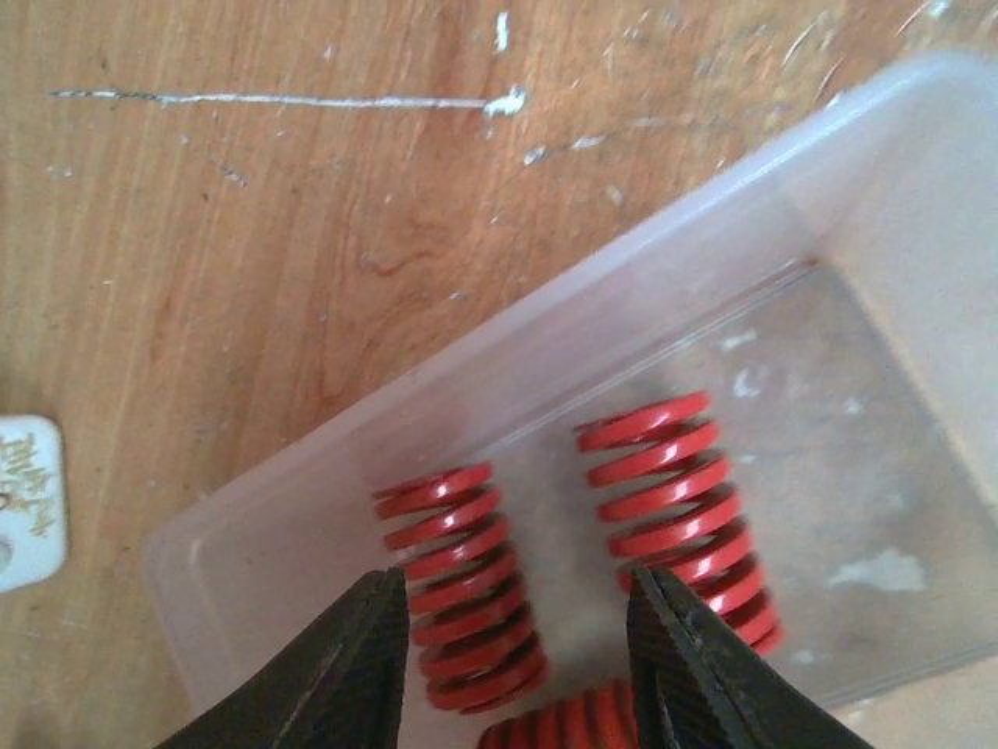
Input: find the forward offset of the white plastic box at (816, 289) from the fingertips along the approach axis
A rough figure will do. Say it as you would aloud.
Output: Six centimetres.
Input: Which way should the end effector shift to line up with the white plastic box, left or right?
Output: Right.
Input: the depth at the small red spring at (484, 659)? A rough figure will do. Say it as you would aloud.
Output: Thirteen centimetres.
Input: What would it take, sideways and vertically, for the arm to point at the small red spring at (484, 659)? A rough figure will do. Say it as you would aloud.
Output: One centimetre left and four centimetres down.
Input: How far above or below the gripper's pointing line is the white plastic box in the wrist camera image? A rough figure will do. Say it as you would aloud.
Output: Three centimetres up.
